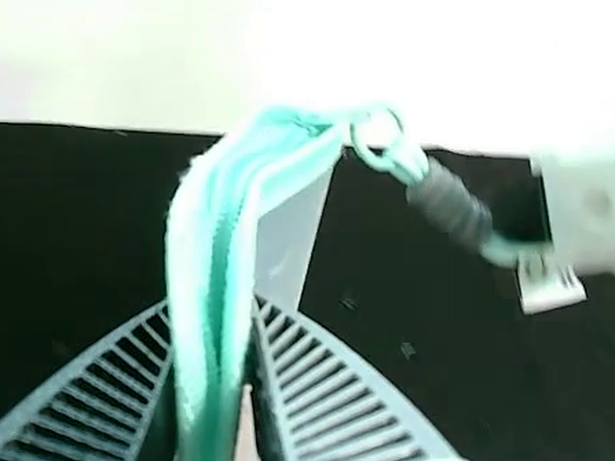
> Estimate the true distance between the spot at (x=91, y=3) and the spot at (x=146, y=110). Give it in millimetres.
Just about 90 mm.
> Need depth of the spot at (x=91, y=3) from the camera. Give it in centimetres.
44.8 cm, roughly.
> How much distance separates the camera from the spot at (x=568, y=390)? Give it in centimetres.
Around 43.5 cm.
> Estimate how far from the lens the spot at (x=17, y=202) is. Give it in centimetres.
Roughly 40.0 cm from the viewpoint.
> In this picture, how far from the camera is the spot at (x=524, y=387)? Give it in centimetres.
It's 42.5 cm away.
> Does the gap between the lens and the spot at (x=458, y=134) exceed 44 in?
No
